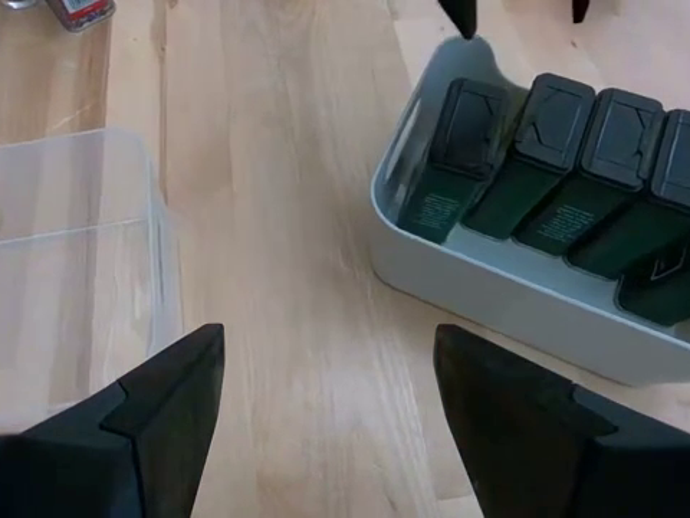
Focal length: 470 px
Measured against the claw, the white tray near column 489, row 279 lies right.
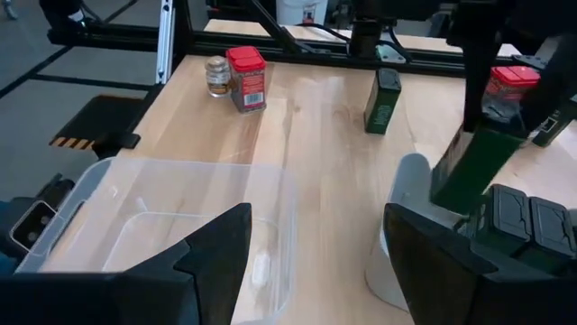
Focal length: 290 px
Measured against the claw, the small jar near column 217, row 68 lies left.
